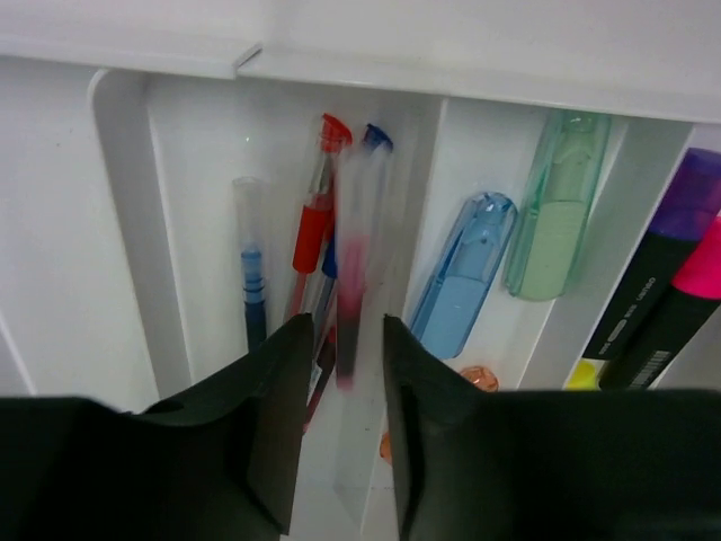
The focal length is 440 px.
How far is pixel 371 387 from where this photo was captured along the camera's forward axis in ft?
0.781

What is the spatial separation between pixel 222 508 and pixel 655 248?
187 millimetres

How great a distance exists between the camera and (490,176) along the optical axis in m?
0.174

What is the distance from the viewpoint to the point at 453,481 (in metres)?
0.046

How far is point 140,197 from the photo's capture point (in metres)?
0.164

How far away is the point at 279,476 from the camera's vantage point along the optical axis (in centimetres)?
9.1

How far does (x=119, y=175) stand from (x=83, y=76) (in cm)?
4.2

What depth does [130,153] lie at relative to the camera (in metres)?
0.153

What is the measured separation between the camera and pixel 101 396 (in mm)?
246

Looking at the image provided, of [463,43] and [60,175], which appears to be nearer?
[463,43]

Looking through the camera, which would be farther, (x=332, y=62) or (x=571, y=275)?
(x=571, y=275)

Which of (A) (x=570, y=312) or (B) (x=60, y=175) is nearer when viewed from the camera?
(B) (x=60, y=175)

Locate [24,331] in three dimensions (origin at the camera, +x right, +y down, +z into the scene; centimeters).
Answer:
(-17.1, 3.0, 21.9)

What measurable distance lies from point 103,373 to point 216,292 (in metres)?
0.091

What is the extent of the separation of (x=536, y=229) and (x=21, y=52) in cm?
17.5

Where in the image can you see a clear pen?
(352, 248)

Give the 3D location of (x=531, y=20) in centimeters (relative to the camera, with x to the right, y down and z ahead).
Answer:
(5.6, -8.5, 14.8)

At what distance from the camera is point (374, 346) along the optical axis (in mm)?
221

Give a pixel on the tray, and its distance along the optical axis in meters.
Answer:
(122,225), 0.150 meters
